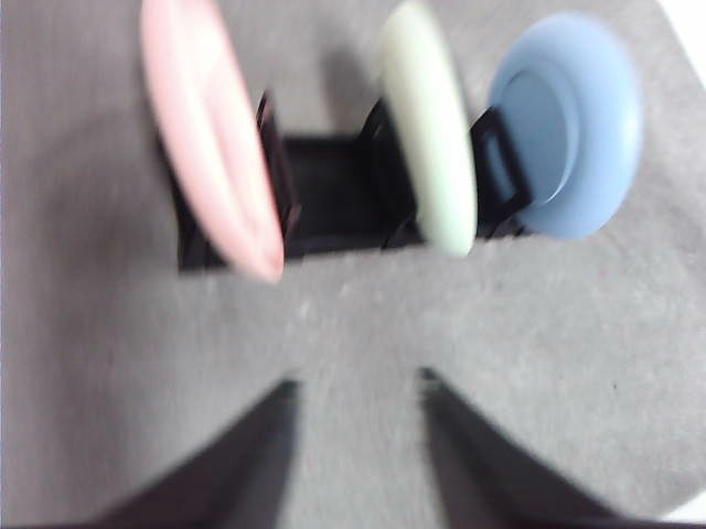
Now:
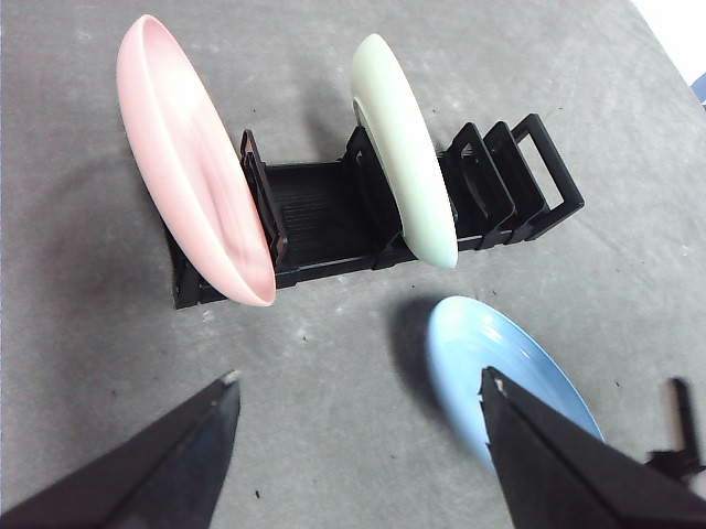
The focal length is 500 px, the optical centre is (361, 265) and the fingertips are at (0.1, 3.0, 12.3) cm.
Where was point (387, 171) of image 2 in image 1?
[410, 146]
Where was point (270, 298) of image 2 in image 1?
[279, 270]
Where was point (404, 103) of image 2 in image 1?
[436, 77]
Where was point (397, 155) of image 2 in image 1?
[423, 131]
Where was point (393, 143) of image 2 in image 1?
[420, 117]
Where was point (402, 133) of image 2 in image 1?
[431, 108]
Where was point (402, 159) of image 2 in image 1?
[428, 135]
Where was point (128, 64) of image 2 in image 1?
[157, 19]
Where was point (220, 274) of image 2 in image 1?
[234, 240]
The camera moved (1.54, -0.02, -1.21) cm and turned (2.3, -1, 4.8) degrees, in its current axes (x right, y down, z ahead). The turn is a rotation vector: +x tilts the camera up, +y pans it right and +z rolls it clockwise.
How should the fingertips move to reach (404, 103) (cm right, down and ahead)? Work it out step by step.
Same point in image 1: (436, 77)
Lens distortion: small
Without the rotation = (436, 77) rotated by (-2.3, 1, -4.8) degrees = (429, 93)
Disparity in x = 429 - 404 = 25 px
Pixels from centre = 429 - 361 = 68 px
Depth = (focal length · move right - pixels from centre · move ahead) / disparity = (500 · 1.54 - 68 · (-1.21)) / 25 = (770 - (-82.28)) / 25 = 852.28 / 25 = 34.1 cm
Right of the camera = (x - centre x) · depth / focal length = (404 - 361) · 34.1 / 500 = 2.9 cm
Down from the camera = (y - centre y) · depth / focal length = (103 - 265) · 34.1 / 500 = -11.0 cm
Offset = (right, down, depth) - fingertips = (2.9, -11.0, 34.1) - (0.1, 3.0, 12.3) = (2.8, -14.0, 21.8) cm
Is that point where the fingertips would close? no
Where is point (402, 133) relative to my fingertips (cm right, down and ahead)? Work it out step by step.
Same point in image 1: (431, 108)
Lens distortion: small
Without the rotation = (431, 108) rotated by (-2.3, 1, -4.8) degrees = (427, 124)
Disparity in x = 427 - 402 = 25 px
Pixels from centre = 427 - 361 = 66 px
Depth = (focal length · move right - pixels from centre · move ahead) / disparity = (500 · 1.54 - 66 · (-1.21)) / 25 = (770 - (-79.86)) / 25 = 849.86 / 25 = 34.0 cm
Right of the camera = (x - centre x) · depth / focal length = (402 - 361) · 34.0 / 500 = 2.8 cm
Down from the camera = (y - centre y) · depth / focal length = (133 - 265) · 34.0 / 500 = -9.0 cm
Offset = (right, down, depth) - fingertips = (2.8, -9.0, 34.0) - (0.1, 3.0, 12.3) = (2.7, -12.0, 21.7) cm
Is that point where the fingertips would close? no
